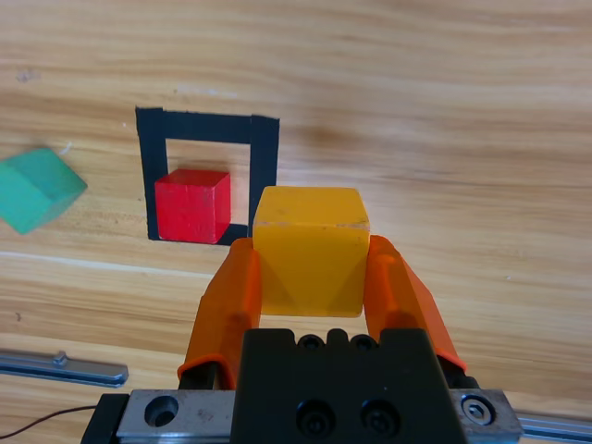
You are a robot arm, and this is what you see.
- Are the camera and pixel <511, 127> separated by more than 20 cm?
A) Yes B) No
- A)
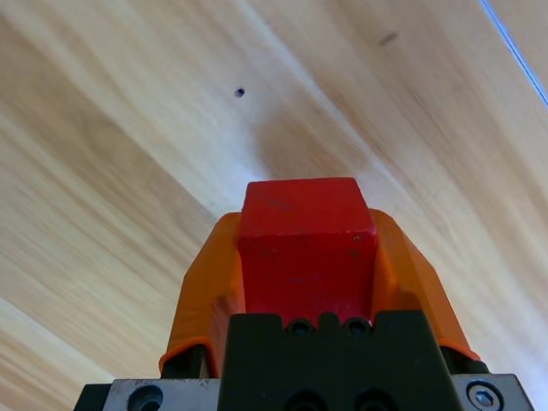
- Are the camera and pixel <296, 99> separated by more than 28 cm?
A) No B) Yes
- A)
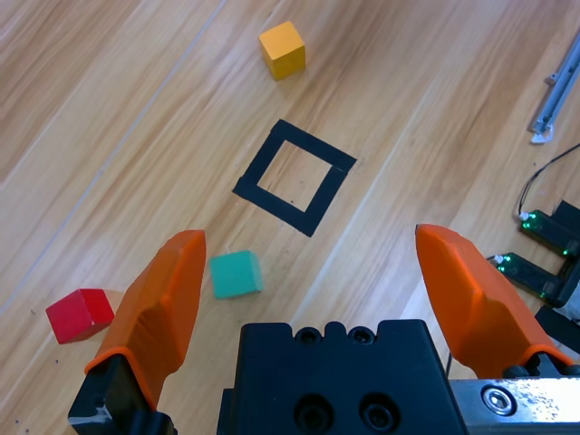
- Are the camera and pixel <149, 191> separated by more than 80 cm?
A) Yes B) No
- B)
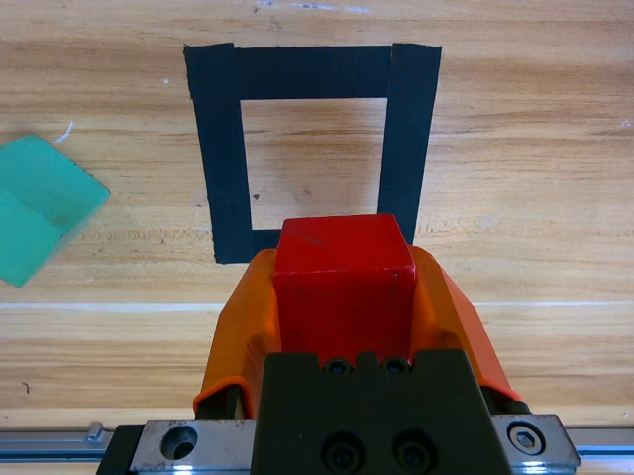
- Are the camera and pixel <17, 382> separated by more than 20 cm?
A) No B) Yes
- B)
